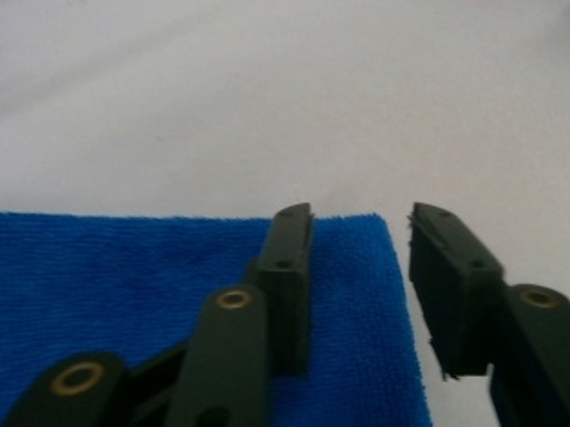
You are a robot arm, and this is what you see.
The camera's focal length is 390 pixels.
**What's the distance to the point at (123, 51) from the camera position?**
7.3 inches.

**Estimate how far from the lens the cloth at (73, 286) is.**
4.1 inches.

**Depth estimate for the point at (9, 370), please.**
3.8 inches.

